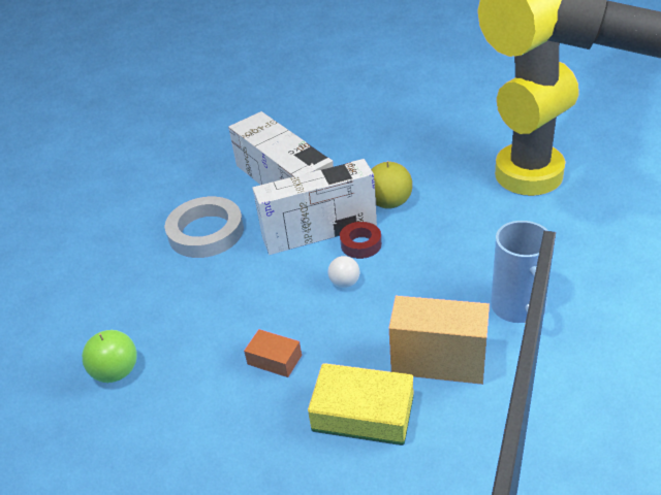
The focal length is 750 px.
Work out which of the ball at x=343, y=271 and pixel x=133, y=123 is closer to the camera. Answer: ball at x=343, y=271
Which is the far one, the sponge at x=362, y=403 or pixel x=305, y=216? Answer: pixel x=305, y=216
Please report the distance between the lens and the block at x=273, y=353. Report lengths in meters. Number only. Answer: 0.903
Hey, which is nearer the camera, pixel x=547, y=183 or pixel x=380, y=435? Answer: pixel x=380, y=435
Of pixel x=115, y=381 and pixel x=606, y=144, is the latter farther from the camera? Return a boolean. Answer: True
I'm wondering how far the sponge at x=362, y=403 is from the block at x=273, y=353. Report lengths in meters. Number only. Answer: 0.140
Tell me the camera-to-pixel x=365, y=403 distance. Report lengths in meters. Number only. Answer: 0.820
